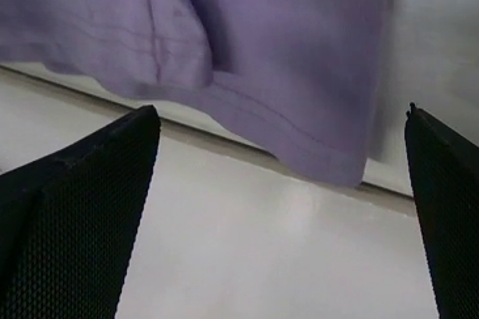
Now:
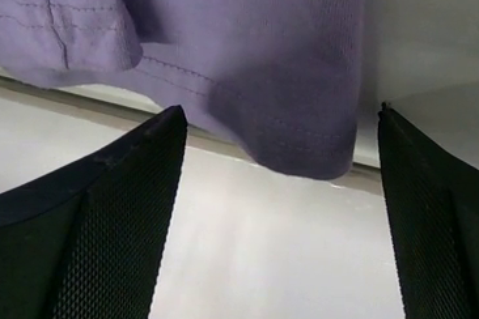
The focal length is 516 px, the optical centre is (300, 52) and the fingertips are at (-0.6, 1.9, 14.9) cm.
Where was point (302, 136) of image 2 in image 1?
[325, 151]
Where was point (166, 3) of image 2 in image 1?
[238, 42]
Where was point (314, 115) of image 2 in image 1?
[339, 134]
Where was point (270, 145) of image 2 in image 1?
[300, 158]
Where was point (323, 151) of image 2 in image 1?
[343, 163]
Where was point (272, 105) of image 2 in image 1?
[305, 124]
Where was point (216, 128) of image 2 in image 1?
[261, 142]
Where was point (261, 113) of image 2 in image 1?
[296, 130]
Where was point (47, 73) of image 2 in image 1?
[136, 88]
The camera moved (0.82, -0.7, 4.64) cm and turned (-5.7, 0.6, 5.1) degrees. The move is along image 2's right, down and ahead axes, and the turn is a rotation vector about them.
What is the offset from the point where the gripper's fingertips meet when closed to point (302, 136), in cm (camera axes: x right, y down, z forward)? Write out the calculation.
Match in image 1: (325, 151)
Lens distortion: small
Without the rotation = (325, 151) rotated by (5.7, -0.6, -5.1) degrees = (326, 96)
Disparity in y = 96 − 136 = -40 px
Pixels from centre = 96 − 52 = 44 px
Depth = (focal length × move down − pixels from centre × move ahead) ÷ disparity = (516 × (-0.7) − 44 × 4.64) ÷ (-40) = (-361.2 − 204.16) ÷ (-40) = -565.36 ÷ (-40) = 14.1 cm
Right of the camera = (x − centre x) × depth ÷ focal length = (302 − 300) × 14.1 ÷ 516 = 0.1 cm
Down from the camera = (y − centre y) × depth ÷ focal length = (136 − 52) × 14.1 ÷ 516 = 2.3 cm
From the fingertips = (right, down, depth) − fingertips = (0.1, 2.3, 14.1) − (-0.6, 1.9, 14.9) = (0.7, 0.4, -0.8) cm
Between the fingers? yes
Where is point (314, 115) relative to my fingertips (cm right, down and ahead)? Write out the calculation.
Match in image 1: (339, 134)
Lens distortion: small
Without the rotation = (339, 134) rotated by (5.7, -0.6, -5.1) degrees = (338, 79)
Disparity in y = 79 − 115 = -36 px
Pixels from centre = 79 − 52 = 27 px
Depth = (focal length × move down − pixels from centre × move ahead) ÷ disparity = (516 × (-0.7) − 27 × 4.64) ÷ (-36) = (-361.2 − 125.28) ÷ (-36) = -486.48 ÷ (-36) = 13.5 cm
Right of the camera = (x − centre x) × depth ÷ focal length = (314 − 300) × 13.5 ÷ 516 = 0.4 cm
Down from the camera = (y − centre y) × depth ÷ focal length = (115 − 52) × 13.5 ÷ 516 = 1.6 cm
From the fingertips = (right, down, depth) − fingertips = (0.4, 1.6, 13.5) − (-0.6, 1.9, 14.9) = (1.0, -0.3, -1.4) cm
Between the fingers? maybe
